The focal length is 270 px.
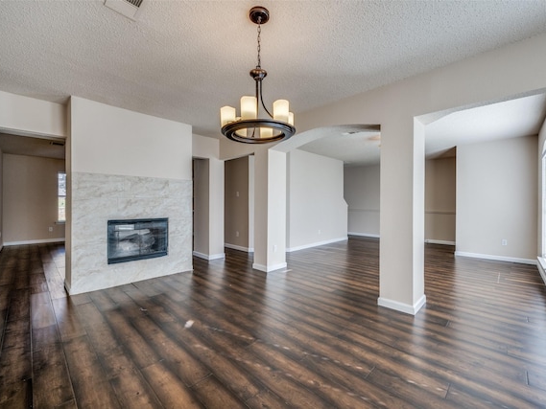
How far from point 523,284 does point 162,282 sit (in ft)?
18.5

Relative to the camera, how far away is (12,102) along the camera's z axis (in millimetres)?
3642

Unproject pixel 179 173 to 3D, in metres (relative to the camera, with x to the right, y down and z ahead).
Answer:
(-1.69, -0.56, 4.90)

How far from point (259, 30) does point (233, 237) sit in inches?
221

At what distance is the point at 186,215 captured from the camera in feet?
16.4

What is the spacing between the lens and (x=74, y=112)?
3759 mm

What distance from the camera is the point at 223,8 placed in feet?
6.58

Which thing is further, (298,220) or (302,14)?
(298,220)

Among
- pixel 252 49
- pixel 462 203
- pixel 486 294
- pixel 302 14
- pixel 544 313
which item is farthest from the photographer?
pixel 462 203

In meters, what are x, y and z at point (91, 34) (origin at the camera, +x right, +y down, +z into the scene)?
(-1.58, -1.48, 2.36)

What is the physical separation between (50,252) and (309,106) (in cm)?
720

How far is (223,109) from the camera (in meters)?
2.57

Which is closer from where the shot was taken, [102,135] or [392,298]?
[392,298]

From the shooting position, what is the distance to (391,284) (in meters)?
3.20

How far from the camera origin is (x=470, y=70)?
2596mm

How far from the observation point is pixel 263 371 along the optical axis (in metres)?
2.03

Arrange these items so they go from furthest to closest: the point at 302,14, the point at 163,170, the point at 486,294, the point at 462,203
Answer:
the point at 462,203 > the point at 163,170 > the point at 486,294 > the point at 302,14

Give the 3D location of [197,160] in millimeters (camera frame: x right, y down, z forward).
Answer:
(-1770, -1034, 6300)

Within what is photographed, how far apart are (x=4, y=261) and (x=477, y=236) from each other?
10.3m

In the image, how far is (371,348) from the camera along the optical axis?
233 centimetres

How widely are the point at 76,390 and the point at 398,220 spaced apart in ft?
10.8

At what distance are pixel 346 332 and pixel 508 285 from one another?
124 inches

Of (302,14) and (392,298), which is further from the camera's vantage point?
(392,298)
